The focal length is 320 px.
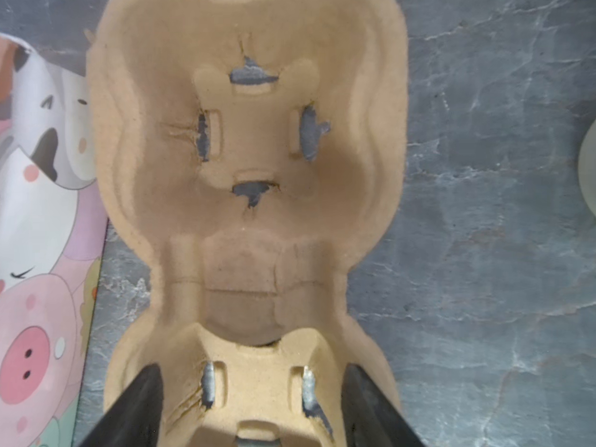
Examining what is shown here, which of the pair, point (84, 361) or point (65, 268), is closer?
point (65, 268)

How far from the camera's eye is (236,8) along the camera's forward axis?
10.4 cm

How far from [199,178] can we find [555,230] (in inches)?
6.11

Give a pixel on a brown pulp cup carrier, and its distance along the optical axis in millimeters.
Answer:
[254, 122], 144 millimeters

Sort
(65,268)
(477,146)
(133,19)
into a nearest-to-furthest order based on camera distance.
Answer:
(133,19) → (65,268) → (477,146)

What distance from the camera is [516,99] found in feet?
0.487

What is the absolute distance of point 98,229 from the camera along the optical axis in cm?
14.4

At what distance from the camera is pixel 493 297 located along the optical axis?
0.515 ft

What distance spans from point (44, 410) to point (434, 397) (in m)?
0.175

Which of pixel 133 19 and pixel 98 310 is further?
pixel 98 310

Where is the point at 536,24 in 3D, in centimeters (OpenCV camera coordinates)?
(9.8, -7.8, 14.5)

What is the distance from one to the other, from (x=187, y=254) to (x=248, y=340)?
36 millimetres

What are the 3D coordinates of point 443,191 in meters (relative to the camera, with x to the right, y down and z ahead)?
(0.062, -0.014, 0.152)

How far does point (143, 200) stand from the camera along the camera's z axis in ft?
0.368

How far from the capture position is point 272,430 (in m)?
0.156

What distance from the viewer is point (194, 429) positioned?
15.1 cm

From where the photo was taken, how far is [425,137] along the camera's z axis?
0.488 feet

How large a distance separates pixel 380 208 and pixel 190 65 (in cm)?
9.3
